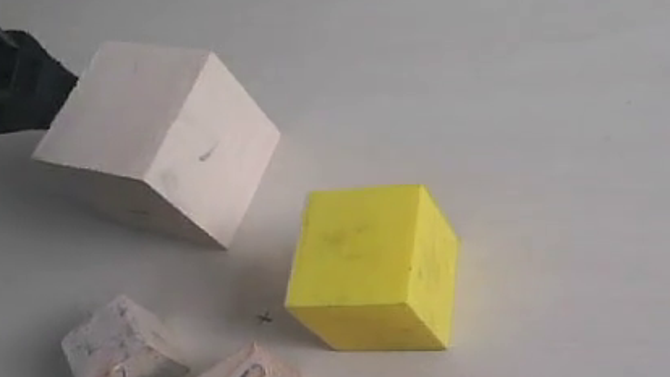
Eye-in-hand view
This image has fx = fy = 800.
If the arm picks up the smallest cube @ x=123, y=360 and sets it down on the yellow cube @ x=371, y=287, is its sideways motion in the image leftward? no
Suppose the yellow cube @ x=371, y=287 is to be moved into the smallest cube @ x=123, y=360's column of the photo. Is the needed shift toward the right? no
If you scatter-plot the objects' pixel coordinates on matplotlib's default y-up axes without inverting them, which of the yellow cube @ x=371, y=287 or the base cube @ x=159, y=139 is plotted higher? the yellow cube
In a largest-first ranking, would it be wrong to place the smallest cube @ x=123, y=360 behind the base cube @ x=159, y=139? no
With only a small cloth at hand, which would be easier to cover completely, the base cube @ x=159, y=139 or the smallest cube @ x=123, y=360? the smallest cube
